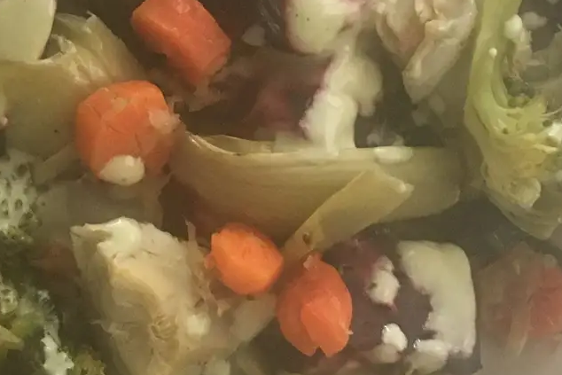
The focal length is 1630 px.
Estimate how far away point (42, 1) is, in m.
0.266
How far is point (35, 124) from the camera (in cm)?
27.5
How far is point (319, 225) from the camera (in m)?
0.273
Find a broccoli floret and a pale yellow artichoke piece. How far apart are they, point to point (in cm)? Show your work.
Broccoli floret: pixel (38, 349), depth ≈ 26.7 cm
Pale yellow artichoke piece: pixel (308, 179), depth ≈ 26.9 cm
Gap across the image ≈ 5.3 cm
Depth gap = 26.9 − 26.7 = 0.2 cm
Distance = √(gap across the image² + depth gap²) = √(5.3² + 0.2²) = 5.3 cm
